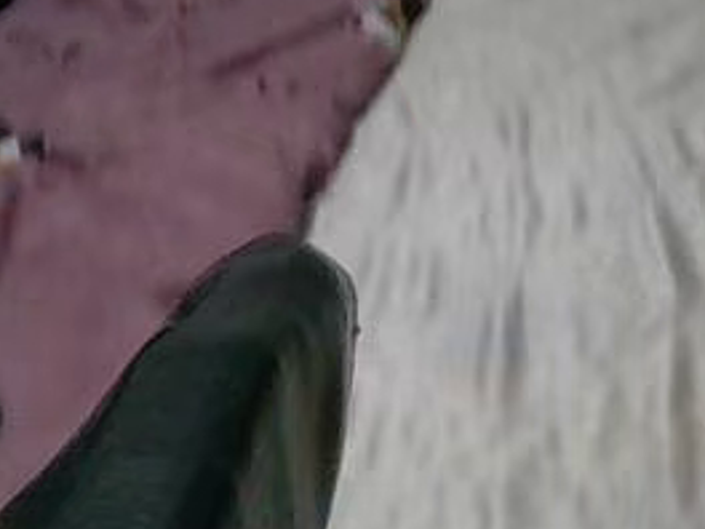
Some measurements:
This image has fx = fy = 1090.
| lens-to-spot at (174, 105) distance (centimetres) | 74.8 |
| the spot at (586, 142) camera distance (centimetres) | 64.4 |
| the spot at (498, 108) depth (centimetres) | 71.8 |
